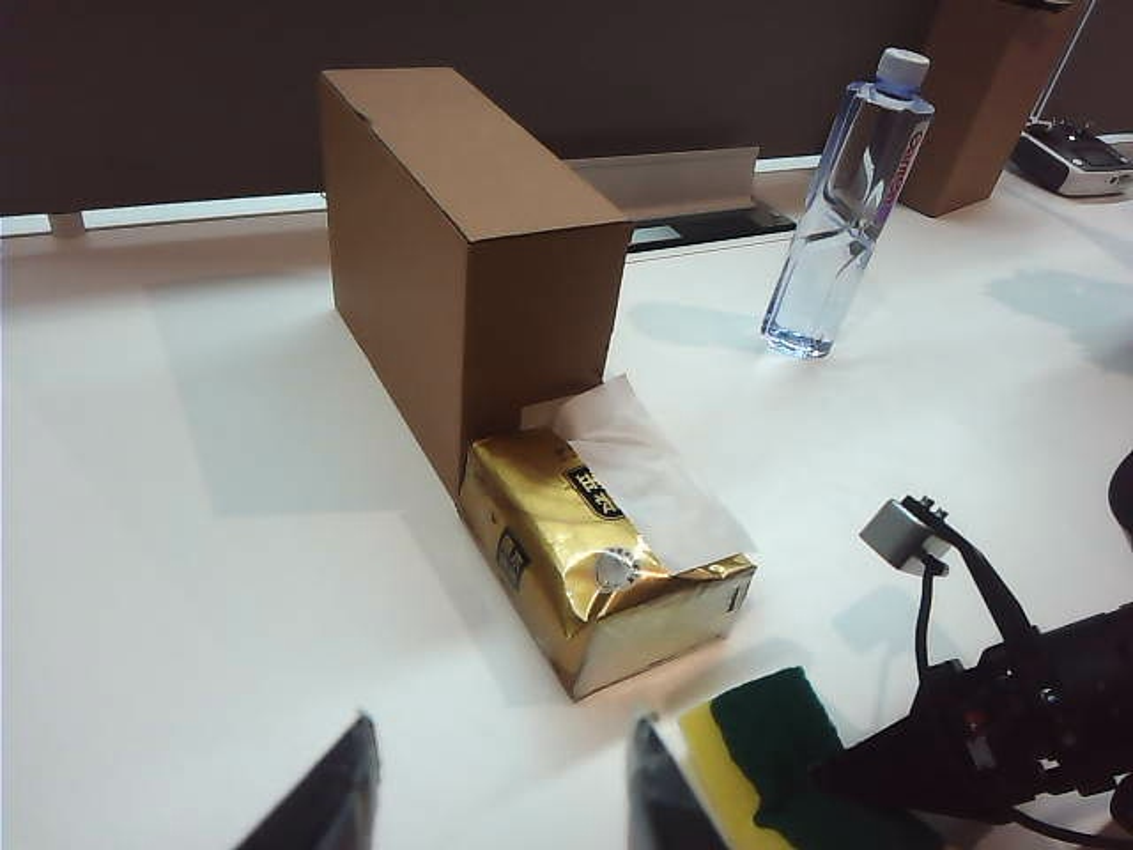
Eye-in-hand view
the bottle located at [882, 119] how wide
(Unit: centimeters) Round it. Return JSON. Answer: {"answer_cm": 6}
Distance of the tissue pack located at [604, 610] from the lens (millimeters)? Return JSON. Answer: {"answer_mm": 360}
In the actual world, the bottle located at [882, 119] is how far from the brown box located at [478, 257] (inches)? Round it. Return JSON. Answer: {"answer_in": 13}
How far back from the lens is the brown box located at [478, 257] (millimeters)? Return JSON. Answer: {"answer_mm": 371}
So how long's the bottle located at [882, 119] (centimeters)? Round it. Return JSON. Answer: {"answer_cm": 23}
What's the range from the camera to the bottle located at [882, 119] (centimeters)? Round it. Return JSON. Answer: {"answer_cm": 55}
